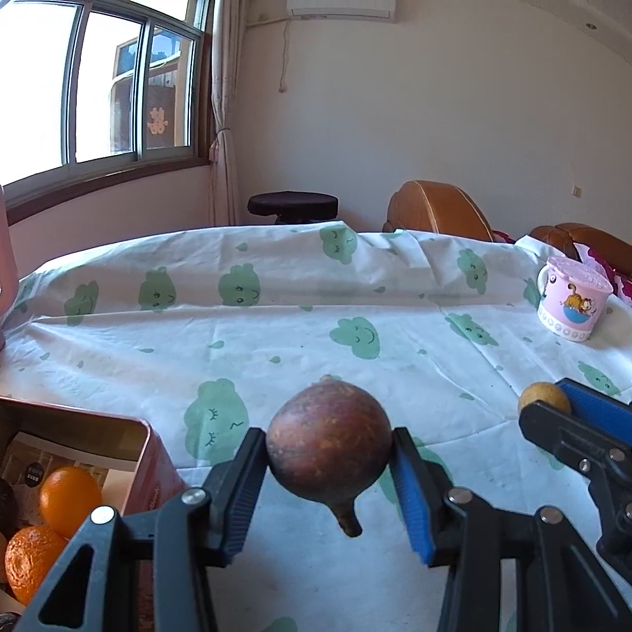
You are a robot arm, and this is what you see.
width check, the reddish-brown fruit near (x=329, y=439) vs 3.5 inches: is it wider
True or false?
false
